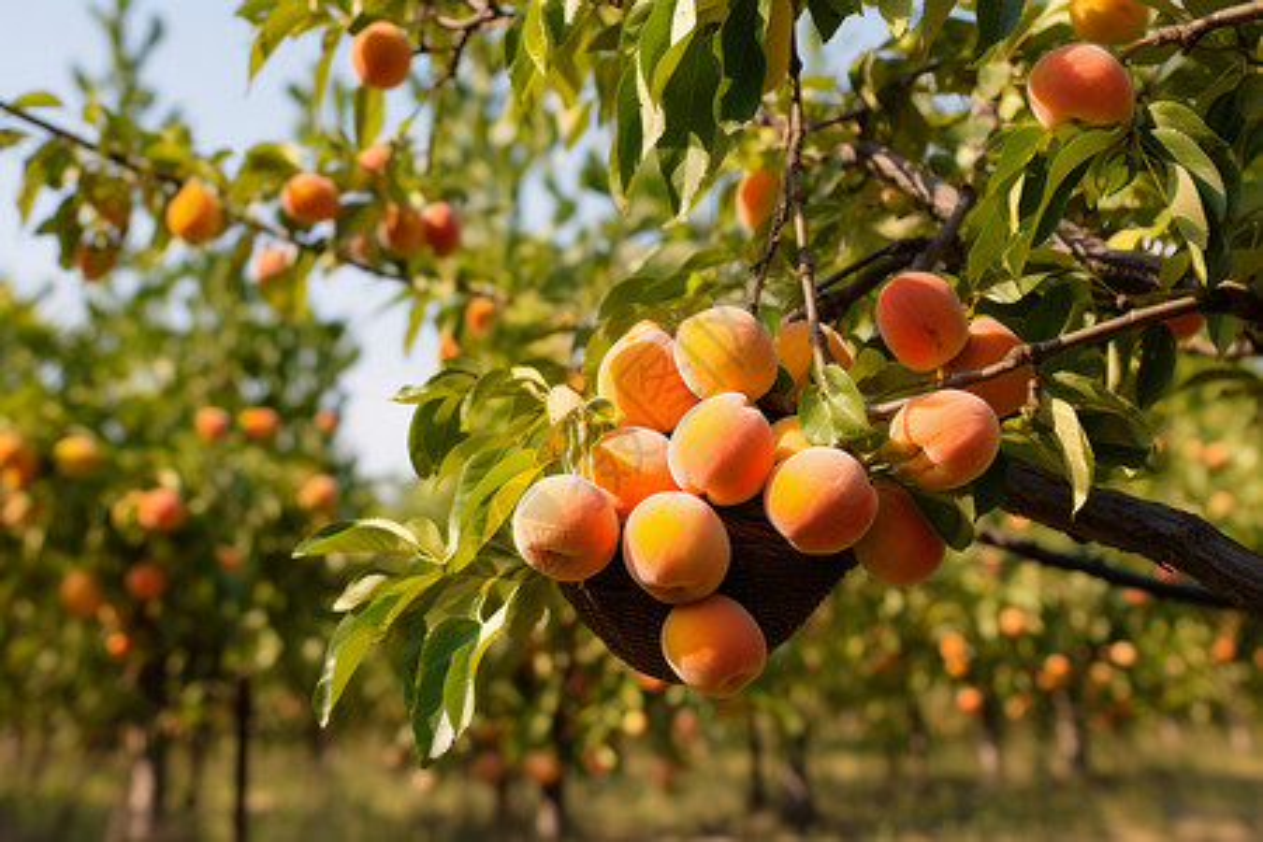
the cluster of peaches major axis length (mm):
325
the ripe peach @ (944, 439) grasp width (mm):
69
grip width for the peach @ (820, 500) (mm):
67
